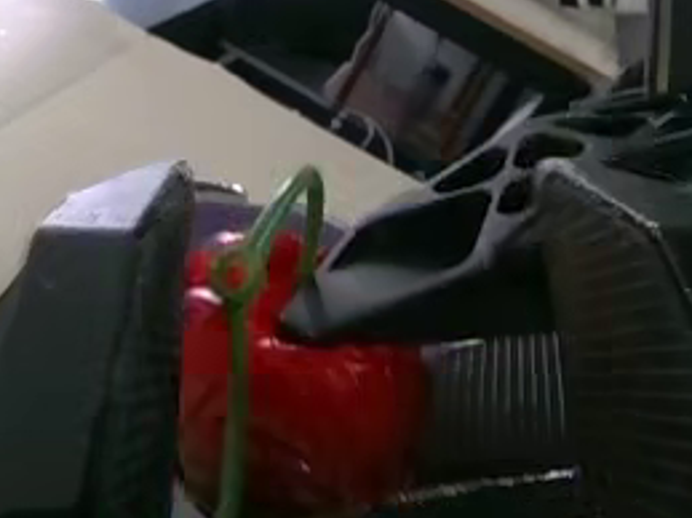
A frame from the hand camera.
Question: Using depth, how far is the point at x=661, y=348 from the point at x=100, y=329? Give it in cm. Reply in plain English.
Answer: The point at x=661, y=348 and the point at x=100, y=329 sit about 4 cm from each other.

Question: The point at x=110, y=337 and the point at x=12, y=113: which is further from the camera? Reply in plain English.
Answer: Of the pair the point at x=110, y=337 and the point at x=12, y=113, the one farther out is the point at x=12, y=113.

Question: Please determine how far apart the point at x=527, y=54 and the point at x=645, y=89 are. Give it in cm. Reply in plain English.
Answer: Taking depth into account, the point at x=527, y=54 and the point at x=645, y=89 are 115 cm apart.

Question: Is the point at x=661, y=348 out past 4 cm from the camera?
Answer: yes

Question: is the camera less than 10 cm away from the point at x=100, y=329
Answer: yes

